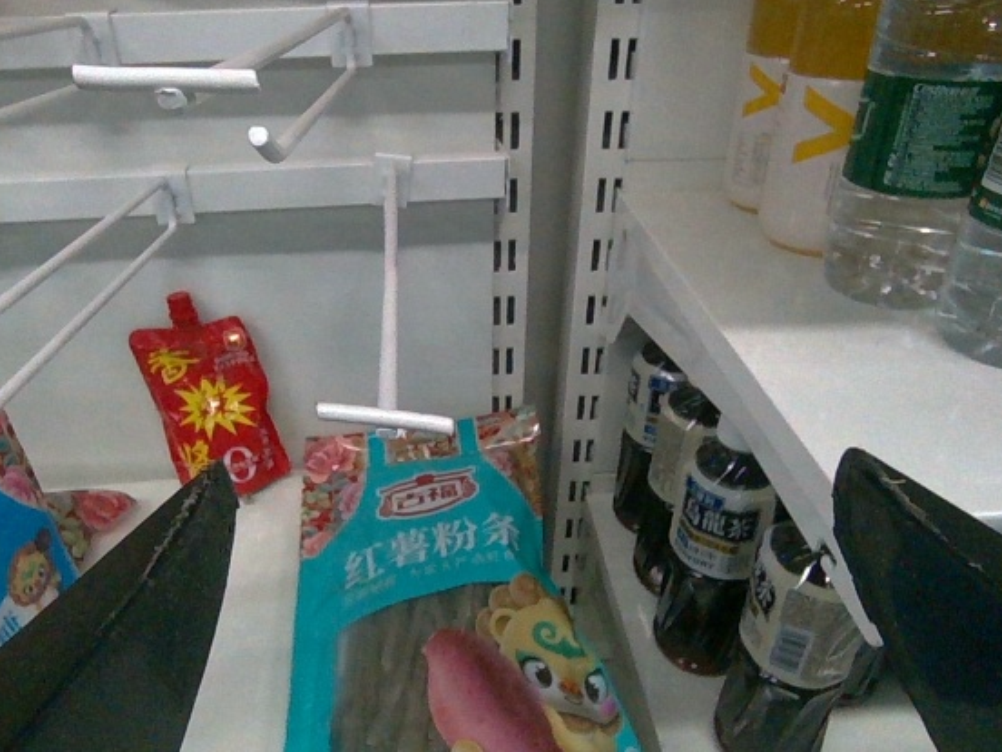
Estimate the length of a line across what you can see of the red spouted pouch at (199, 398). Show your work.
Actual size ≈ 8.6 cm
Opposite edges: (160, 413), (264, 375)
Apparent size = √((264 − 160)² + (413 − 375)²) = 111 px
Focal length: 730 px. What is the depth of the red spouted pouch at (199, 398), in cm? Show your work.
Depth = focal length × actual size / apparent size = 730 × 8.6 / 111 = 56.6 cm
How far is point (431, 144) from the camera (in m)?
0.505
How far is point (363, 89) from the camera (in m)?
0.478
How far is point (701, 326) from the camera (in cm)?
38.0
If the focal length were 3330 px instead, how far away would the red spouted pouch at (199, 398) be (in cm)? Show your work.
Depth = focal length × actual size / apparent size = 3330 × 8.6 / 111 = 258.0 cm
